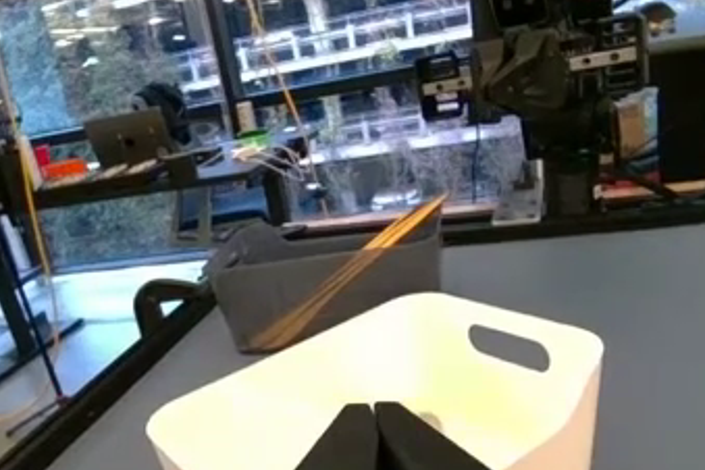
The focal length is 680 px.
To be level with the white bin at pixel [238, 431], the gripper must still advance 22.1 centimetres.
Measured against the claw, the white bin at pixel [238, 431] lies left.
